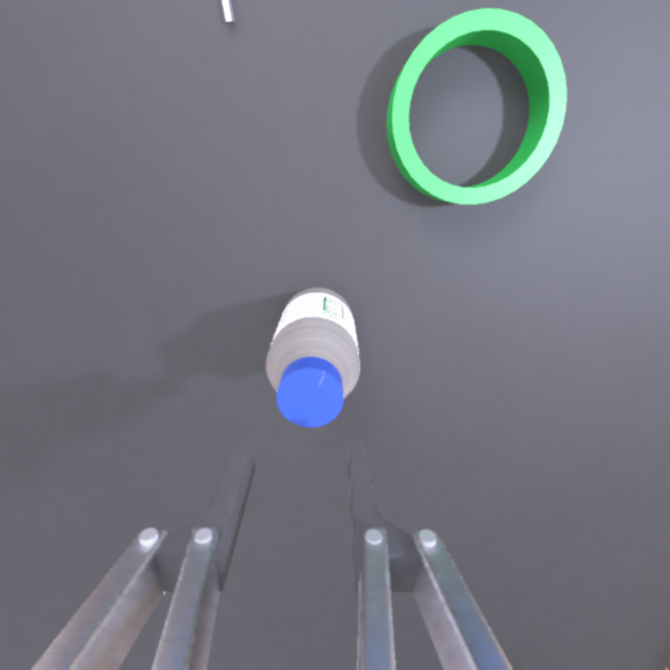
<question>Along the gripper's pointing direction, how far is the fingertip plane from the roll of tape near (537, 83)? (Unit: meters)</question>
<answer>Around 0.123 meters.</answer>
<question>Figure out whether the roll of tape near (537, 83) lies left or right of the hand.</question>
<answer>Right.</answer>
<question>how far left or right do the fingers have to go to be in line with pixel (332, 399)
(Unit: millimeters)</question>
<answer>Right 12 millimeters.</answer>
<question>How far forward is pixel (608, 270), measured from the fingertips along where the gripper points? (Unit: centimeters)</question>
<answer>Around 13.6 centimeters.</answer>
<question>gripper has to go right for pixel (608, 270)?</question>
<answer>Yep.</answer>
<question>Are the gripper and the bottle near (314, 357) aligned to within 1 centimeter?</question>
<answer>Nope.</answer>
